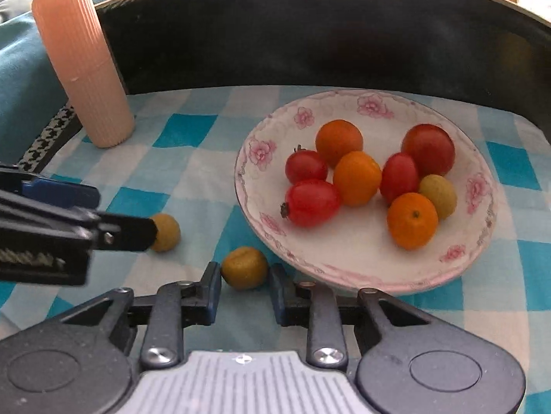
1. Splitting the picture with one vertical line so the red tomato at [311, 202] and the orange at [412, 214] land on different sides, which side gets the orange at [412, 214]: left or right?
Right.
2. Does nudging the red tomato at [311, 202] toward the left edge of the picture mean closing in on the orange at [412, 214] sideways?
No.
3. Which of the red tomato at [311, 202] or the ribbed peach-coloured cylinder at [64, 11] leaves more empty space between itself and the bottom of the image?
The ribbed peach-coloured cylinder.
